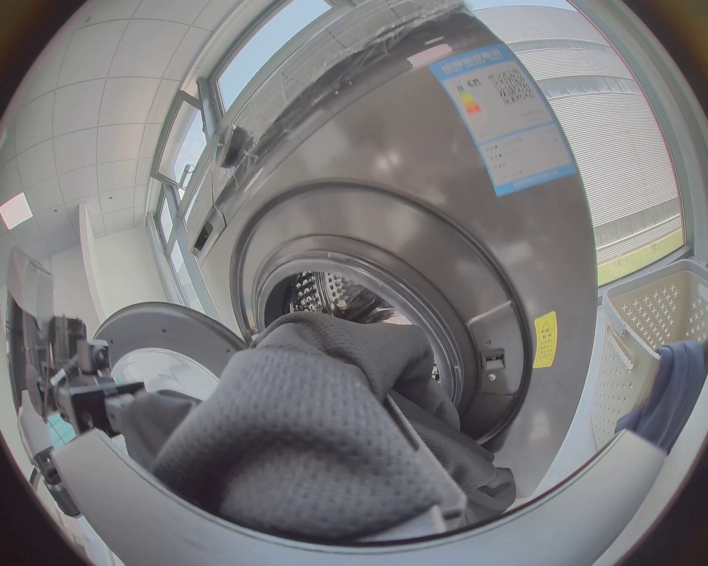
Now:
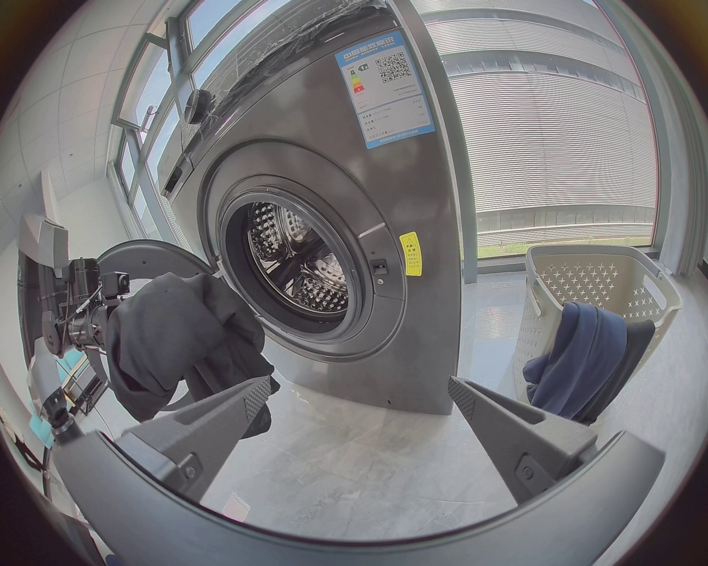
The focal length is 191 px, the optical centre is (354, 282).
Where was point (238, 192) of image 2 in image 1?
[285, 256]
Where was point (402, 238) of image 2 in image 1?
[537, 321]
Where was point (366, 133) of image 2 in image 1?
[493, 173]
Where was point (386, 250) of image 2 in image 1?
[506, 337]
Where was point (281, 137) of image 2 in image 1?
[355, 181]
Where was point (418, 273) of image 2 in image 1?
[549, 363]
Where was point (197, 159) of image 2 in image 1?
[231, 212]
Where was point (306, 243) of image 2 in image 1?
[352, 310]
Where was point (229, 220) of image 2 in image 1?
[271, 291]
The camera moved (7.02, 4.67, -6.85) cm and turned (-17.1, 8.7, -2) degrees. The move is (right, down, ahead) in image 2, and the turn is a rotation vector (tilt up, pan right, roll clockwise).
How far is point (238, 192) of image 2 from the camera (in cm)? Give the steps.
In image 1: (285, 256)
Lens distortion: too large to triangulate
Depth ≈ 26.0 cm
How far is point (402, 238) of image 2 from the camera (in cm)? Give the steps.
In image 1: (537, 321)
Lens distortion: too large to triangulate
Depth ≈ 20.7 cm
